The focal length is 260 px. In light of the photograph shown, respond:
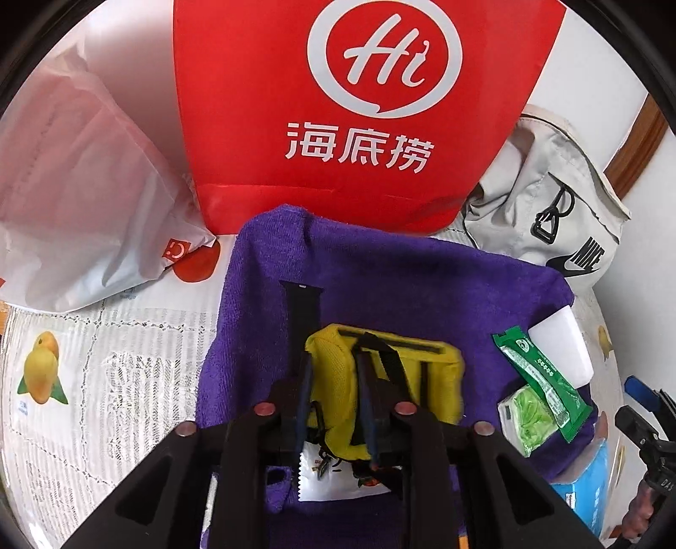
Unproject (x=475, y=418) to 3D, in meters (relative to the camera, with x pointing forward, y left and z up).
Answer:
(0.161, -0.109, -0.095)

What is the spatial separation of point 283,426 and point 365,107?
156 millimetres

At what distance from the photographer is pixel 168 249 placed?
0.170 meters

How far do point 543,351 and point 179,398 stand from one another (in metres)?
0.314

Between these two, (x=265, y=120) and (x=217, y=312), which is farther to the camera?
(x=217, y=312)

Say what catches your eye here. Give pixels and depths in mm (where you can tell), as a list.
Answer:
- white plastic bag (80, 189)
- purple towel (406, 286): 203 mm
- white sachet (339, 477): 117 mm
- patterned tablecloth (104, 372)
- red paper bag (363, 110): 120 mm
- yellow mesh pouch (422, 381)

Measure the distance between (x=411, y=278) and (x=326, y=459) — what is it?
0.484 feet

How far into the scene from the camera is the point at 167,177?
14.6 cm

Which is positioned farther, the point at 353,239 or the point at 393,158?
the point at 353,239

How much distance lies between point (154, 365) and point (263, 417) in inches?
4.73

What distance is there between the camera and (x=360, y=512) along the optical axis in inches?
4.52

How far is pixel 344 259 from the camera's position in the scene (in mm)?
185

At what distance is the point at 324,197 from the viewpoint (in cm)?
17.8

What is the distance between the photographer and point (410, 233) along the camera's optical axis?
0.739 ft

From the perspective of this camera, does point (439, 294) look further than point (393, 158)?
Yes

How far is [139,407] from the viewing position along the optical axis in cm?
12.3

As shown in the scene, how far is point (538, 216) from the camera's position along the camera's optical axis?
0.614 ft

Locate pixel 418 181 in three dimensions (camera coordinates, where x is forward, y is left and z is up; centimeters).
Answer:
(17.1, -6.3, 8.3)
